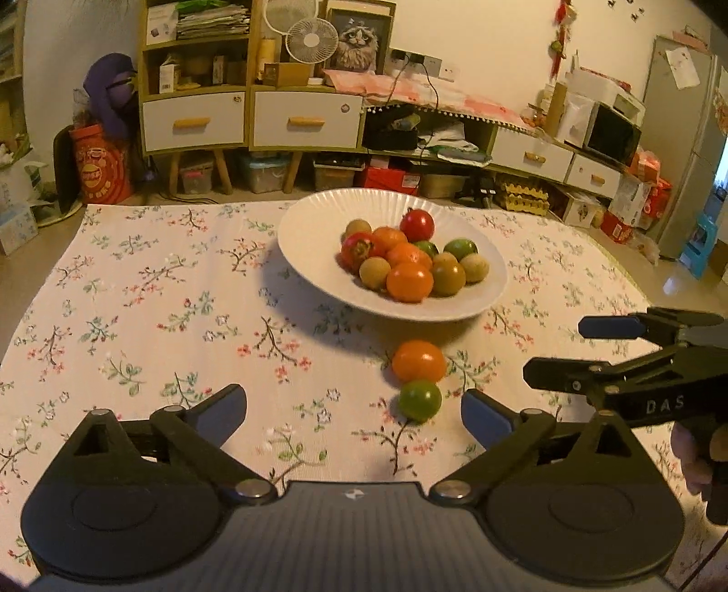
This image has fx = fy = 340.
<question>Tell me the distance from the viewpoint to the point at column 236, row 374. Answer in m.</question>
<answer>0.220 m</answer>
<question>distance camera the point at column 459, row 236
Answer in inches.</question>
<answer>13.6 in</answer>
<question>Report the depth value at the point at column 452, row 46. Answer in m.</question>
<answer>1.083 m</answer>
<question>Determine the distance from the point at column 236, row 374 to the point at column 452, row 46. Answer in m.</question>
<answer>1.550 m</answer>
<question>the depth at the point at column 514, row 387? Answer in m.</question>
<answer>0.237 m</answer>
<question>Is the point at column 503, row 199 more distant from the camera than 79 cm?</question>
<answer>yes</answer>
